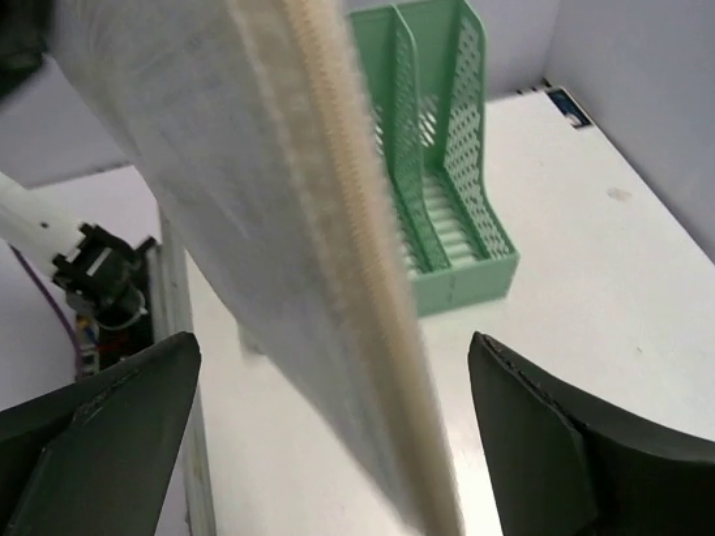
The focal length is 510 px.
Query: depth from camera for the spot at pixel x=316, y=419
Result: 58.4cm from the camera.
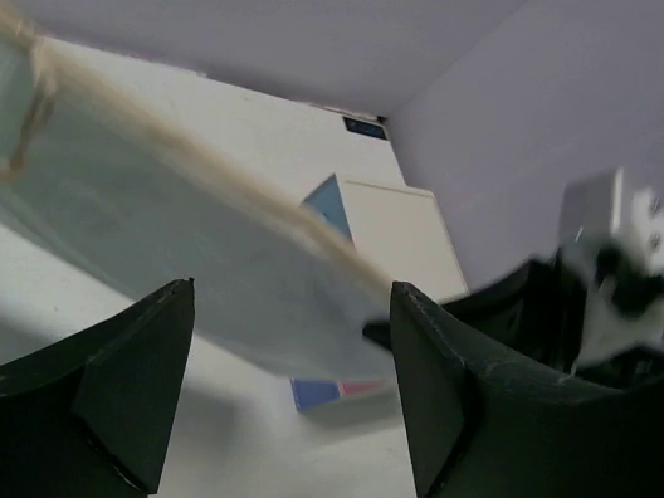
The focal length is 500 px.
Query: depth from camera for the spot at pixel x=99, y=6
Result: 57.6cm from the camera.
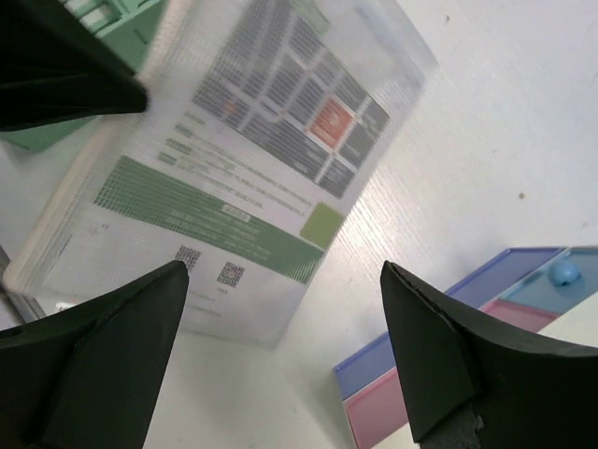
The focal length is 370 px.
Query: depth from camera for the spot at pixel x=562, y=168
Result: 38.6cm from the camera.
